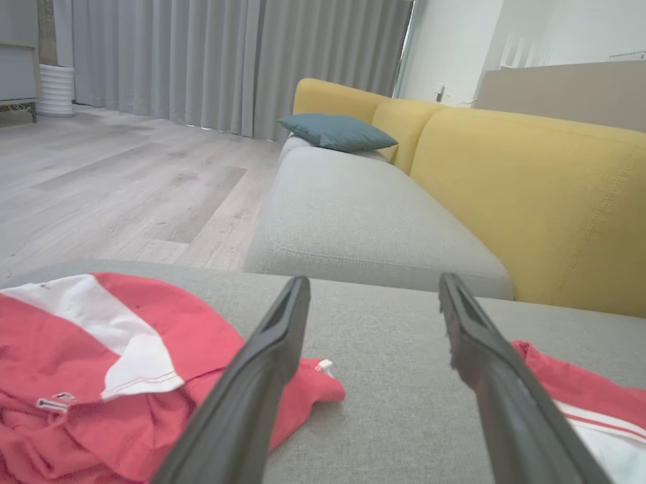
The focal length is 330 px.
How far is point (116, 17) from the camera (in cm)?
277.8
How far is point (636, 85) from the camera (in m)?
0.88
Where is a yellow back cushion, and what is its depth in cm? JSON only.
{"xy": [579, 197], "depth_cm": 63.9}
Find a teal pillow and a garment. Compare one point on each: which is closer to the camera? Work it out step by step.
Teal pillow: pixel (340, 133), depth: about 162.6 cm
Garment: pixel (86, 358), depth: about 22.5 cm
Depths: 22.5 < 162.6
Closer to the camera: garment
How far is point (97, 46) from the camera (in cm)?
283.9
